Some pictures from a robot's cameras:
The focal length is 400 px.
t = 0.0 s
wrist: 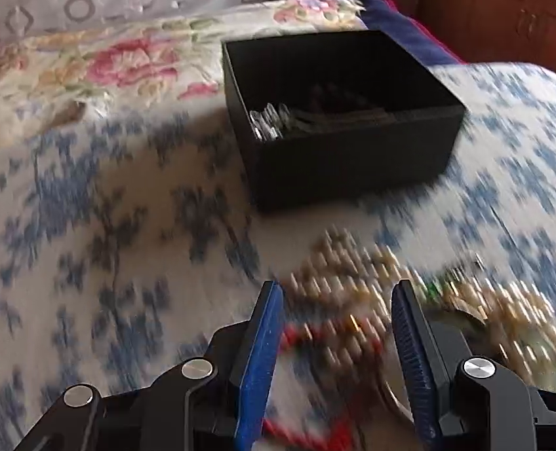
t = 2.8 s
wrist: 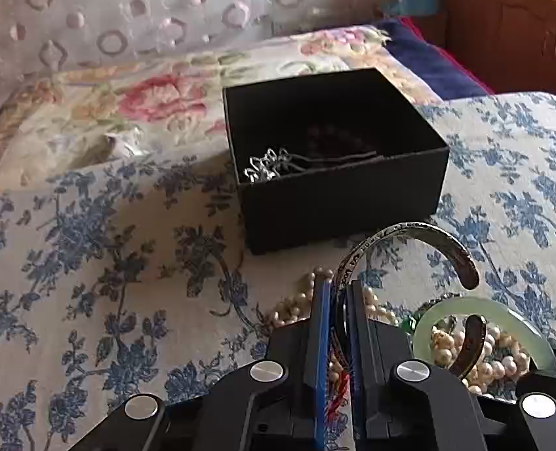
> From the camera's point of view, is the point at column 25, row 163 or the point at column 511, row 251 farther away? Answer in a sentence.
Checking the point at column 511, row 251 against the point at column 25, row 163, the farther from the camera turns out to be the point at column 25, row 163.
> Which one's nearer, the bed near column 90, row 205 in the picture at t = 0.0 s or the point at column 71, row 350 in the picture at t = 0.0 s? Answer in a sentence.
Of the two, the bed near column 90, row 205 in the picture at t = 0.0 s and the point at column 71, row 350 in the picture at t = 0.0 s, the one nearest the camera is the point at column 71, row 350 in the picture at t = 0.0 s.
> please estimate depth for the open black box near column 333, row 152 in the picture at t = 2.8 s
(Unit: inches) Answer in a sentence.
Relative to the camera, the open black box near column 333, row 152 in the picture at t = 2.8 s sits at a depth of 12.0 inches.
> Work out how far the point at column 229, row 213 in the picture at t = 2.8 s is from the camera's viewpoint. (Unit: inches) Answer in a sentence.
Measured from the camera, the point at column 229, row 213 in the picture at t = 2.8 s is 11.1 inches away.
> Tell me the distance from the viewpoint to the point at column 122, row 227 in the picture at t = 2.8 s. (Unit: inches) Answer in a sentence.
Looking through the camera, the point at column 122, row 227 in the picture at t = 2.8 s is about 11.0 inches away.
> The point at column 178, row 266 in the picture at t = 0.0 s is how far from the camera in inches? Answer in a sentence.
By my estimate, the point at column 178, row 266 in the picture at t = 0.0 s is 8.3 inches from the camera.
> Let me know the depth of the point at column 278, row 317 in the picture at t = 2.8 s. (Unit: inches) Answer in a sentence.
The camera sees the point at column 278, row 317 in the picture at t = 2.8 s at a depth of 8.5 inches.
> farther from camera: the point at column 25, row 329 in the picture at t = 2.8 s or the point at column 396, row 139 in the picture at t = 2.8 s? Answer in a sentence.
Depth comparison of the point at column 25, row 329 in the picture at t = 2.8 s and the point at column 396, row 139 in the picture at t = 2.8 s: the farther is the point at column 396, row 139 in the picture at t = 2.8 s.
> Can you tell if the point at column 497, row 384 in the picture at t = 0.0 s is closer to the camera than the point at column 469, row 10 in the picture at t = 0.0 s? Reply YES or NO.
YES
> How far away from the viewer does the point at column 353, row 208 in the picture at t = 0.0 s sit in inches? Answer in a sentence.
The point at column 353, row 208 in the picture at t = 0.0 s appears at a camera distance of 9.3 inches.
